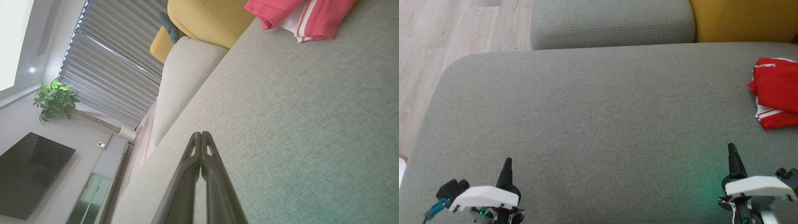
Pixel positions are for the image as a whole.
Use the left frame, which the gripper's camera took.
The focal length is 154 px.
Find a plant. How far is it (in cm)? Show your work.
Position in the image: (54, 98)
Opposite edges: (38, 108), (77, 93)
Size in the image = sqrt((77 - 38)^2 + (108 - 93)^2) = 42 px
Real size: about 75.9 cm
Depth = focal length * real size / size in the image = 154 * 75.9 / 42 = 278.3 cm
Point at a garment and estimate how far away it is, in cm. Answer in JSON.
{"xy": [299, 15], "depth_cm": 18.1}
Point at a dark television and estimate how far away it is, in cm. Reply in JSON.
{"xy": [27, 174], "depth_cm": 196.1}
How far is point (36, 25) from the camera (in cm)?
243.1
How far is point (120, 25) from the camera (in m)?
3.13
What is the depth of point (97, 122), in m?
3.46
